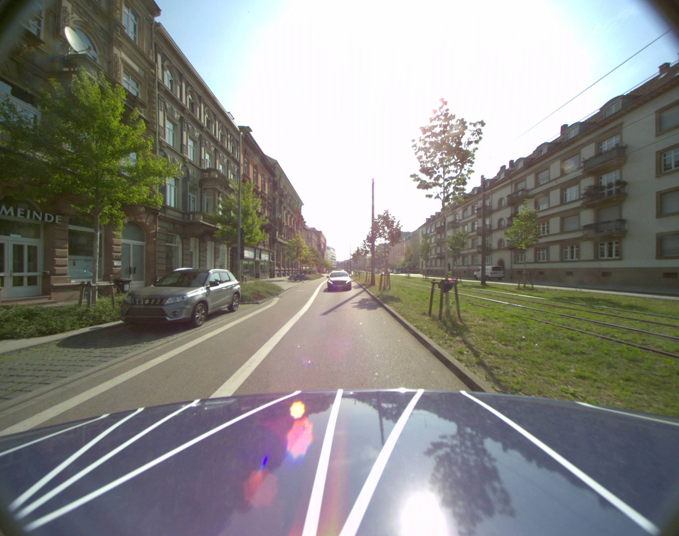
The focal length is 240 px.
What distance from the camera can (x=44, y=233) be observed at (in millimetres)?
9377

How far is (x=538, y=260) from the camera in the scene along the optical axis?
98.3 ft

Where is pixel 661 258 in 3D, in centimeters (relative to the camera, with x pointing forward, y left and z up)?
(1806, -2430, 95)

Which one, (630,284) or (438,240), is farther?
(438,240)

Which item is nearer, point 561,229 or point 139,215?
point 139,215

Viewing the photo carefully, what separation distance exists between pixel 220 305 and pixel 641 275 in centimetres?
3053

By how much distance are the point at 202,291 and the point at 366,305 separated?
6.69 meters

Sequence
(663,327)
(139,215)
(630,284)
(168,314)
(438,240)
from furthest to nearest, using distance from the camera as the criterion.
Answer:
(438,240), (630,284), (139,215), (663,327), (168,314)

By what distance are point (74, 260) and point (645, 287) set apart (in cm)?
3653

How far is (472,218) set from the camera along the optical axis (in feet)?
149

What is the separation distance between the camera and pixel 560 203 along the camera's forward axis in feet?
87.4

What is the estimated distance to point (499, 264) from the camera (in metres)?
37.3

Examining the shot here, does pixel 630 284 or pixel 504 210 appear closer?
pixel 630 284

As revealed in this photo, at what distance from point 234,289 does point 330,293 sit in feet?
26.2

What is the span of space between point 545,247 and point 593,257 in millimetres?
5763

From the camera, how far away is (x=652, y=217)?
1862cm

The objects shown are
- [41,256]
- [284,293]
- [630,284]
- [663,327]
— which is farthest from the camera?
[630,284]

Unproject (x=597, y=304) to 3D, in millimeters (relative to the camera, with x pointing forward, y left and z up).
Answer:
(10932, -11747, -1541)

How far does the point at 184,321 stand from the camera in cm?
607

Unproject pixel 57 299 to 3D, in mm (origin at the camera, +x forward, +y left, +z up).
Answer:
(9583, 11387, -1148)

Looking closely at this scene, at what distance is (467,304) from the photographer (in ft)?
35.0

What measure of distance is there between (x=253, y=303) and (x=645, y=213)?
3022 cm

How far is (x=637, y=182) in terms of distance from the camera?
1962 centimetres
